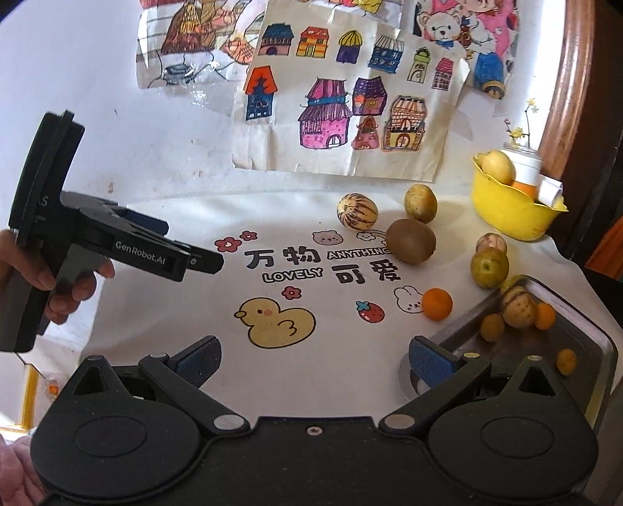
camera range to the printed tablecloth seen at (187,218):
36 cm
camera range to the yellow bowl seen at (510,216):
40 cm
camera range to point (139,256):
15 cm
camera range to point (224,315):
25 cm
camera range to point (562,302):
29 cm
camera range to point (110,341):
21 cm
